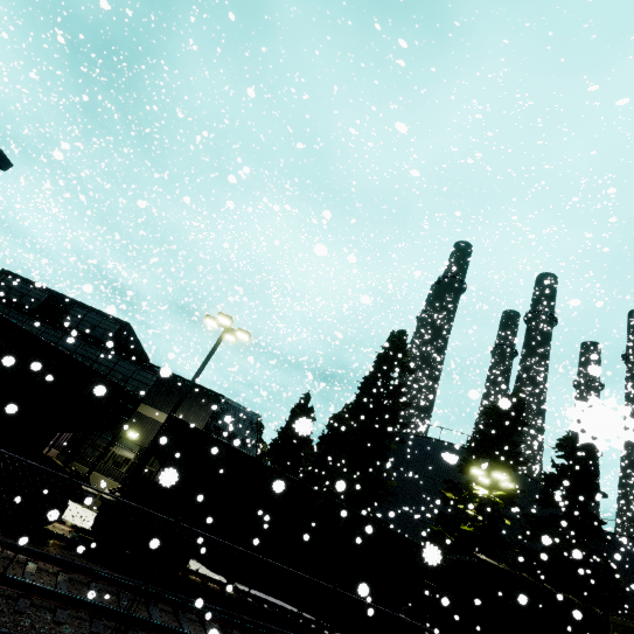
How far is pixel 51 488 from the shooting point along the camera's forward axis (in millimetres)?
10447

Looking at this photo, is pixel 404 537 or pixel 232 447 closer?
pixel 232 447

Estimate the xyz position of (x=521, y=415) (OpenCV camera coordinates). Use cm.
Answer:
(1347, 660, 2354)

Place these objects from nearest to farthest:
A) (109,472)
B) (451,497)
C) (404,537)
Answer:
1. (404,537)
2. (109,472)
3. (451,497)

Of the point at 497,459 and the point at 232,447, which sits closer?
the point at 232,447

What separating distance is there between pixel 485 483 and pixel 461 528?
12.3ft

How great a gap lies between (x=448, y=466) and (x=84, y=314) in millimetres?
29265

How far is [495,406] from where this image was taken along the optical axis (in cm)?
2367

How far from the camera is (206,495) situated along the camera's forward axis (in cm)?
1219

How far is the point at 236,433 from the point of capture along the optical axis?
28602 mm

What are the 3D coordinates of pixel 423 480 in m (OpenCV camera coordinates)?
(8.27, 12.78, 27.80)

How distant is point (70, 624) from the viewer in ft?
21.2

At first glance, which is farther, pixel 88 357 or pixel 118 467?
pixel 88 357

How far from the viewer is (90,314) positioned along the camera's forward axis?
91.2 feet

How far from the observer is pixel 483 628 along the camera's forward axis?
1373cm

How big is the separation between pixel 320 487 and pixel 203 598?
1480cm

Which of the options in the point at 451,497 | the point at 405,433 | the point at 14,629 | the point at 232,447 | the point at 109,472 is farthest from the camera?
the point at 405,433

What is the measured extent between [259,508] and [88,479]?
5.35 m

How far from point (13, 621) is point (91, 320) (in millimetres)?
24794

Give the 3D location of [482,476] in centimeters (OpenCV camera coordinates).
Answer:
(990, 963, 2124)

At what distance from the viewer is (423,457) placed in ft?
95.0

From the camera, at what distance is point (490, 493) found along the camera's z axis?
20183 mm

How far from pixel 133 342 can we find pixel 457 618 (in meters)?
27.2
